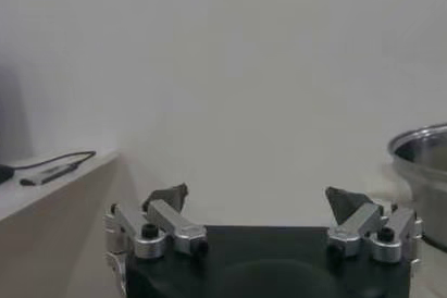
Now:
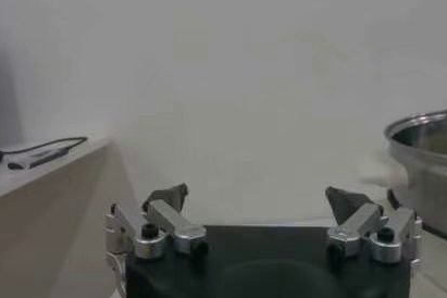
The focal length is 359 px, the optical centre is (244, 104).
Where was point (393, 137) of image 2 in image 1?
[396, 152]
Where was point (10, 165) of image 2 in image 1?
[22, 182]
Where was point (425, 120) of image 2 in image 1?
[427, 133]
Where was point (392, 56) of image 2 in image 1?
[394, 67]
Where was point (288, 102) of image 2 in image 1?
[293, 114]
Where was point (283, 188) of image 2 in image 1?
[288, 199]
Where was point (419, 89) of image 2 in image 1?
[421, 100]
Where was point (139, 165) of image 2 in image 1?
[146, 178]
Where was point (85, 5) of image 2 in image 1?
[92, 22]
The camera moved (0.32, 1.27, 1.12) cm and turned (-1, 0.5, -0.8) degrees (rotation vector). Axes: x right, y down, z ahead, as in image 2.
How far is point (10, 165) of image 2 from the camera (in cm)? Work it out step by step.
In image 1: (22, 182)
Lens distortion: small
Without the rotation = (22, 182) rotated by (1, -0.5, 0.8) degrees = (17, 173)
Disparity in y = 173 − 165 = 8 px, too small to triangulate
Depth by eye ≈ 50.0 cm
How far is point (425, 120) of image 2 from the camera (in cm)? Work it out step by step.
In image 1: (427, 133)
Lens distortion: small
Without the rotation = (427, 133) rotated by (1, -0.5, 0.8) degrees = (422, 129)
Disparity in y = 129 − 120 = 9 px, too small to triangulate
Depth by eye ≈ 44.7 cm
